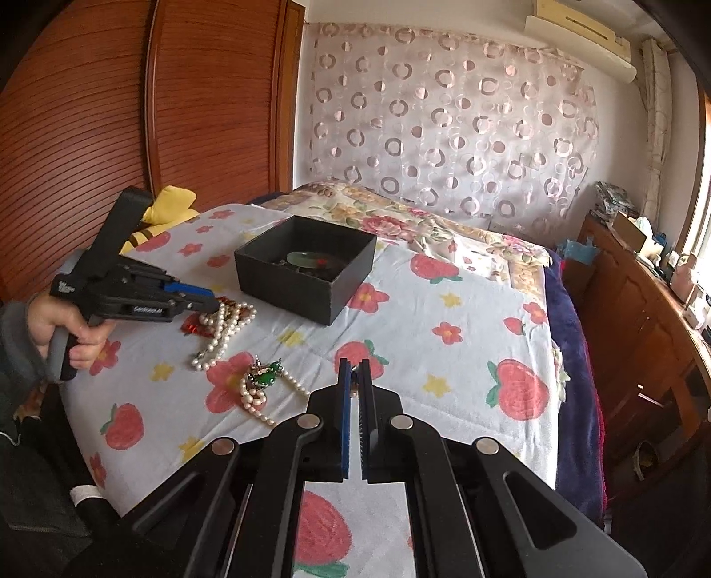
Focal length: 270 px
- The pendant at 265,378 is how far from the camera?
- 22.2 cm
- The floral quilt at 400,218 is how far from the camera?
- 127.8 cm
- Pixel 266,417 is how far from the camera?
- 19.9 cm
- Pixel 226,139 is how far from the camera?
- 94.4 cm
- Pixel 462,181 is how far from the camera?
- 179.4 cm
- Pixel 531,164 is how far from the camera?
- 147.0 cm
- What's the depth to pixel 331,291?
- 25.7 cm
